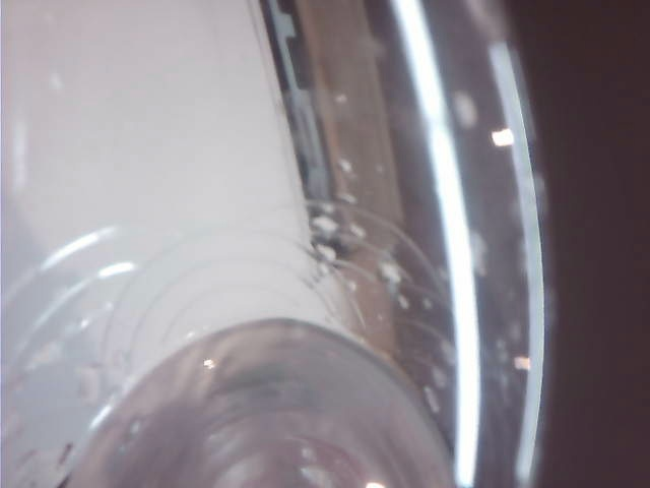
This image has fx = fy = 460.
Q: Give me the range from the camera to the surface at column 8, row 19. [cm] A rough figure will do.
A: 21 centimetres
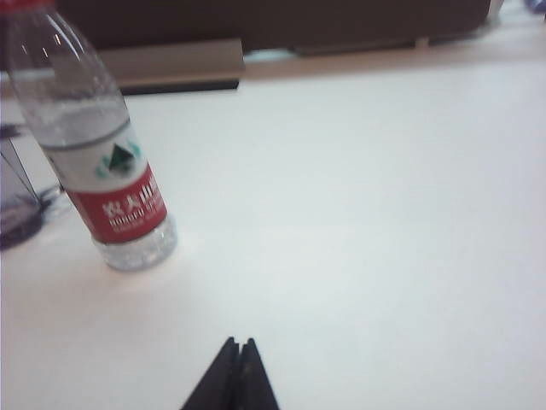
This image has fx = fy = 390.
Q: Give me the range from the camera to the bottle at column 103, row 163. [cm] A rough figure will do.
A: 26 centimetres
